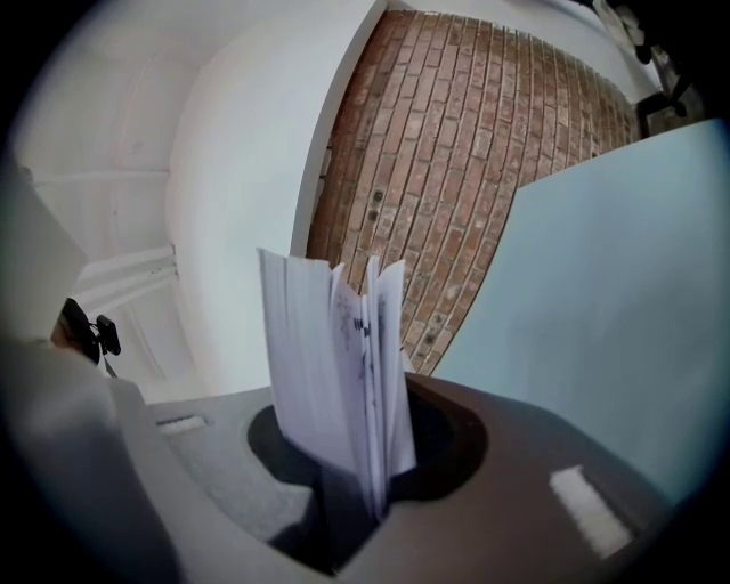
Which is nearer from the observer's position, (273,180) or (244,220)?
(273,180)

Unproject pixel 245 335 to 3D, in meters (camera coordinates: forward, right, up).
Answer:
(0.820, -0.684, -0.264)

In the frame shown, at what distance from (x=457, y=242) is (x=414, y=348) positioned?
439mm

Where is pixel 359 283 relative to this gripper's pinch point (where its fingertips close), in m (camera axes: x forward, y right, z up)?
(0.560, -0.031, 0.071)

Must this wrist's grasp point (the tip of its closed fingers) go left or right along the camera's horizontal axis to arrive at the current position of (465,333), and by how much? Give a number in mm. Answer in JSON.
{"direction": "right", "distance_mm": 329}

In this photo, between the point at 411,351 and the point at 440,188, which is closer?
the point at 440,188

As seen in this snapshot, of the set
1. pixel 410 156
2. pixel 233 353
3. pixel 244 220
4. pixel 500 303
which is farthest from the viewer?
pixel 233 353

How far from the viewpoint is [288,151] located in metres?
0.45

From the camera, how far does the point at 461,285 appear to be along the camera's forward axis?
55.2 cm

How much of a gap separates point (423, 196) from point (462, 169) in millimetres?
156

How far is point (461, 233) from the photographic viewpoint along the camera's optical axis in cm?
50.6

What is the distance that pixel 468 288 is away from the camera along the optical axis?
546mm

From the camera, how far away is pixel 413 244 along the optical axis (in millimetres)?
564

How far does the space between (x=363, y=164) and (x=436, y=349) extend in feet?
2.45

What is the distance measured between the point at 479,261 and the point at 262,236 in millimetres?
776

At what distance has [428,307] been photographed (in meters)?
0.61

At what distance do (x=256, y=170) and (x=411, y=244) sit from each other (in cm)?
64.2

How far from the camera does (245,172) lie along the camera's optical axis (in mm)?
523

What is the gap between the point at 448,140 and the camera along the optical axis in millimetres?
426

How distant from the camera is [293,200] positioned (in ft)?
1.64

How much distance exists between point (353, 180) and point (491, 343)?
66.2 cm

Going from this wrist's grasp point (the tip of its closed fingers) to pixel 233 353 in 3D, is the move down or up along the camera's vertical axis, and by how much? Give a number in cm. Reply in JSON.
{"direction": "down", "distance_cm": 38.9}

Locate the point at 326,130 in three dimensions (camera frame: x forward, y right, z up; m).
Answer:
(0.459, -0.146, 0.537)

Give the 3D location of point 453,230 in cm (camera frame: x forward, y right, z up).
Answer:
(51.1, 26.9, 18.4)

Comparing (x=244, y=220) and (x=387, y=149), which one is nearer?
(x=387, y=149)

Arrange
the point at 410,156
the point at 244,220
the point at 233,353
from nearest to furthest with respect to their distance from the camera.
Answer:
the point at 410,156
the point at 244,220
the point at 233,353

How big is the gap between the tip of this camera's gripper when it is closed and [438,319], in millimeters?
573
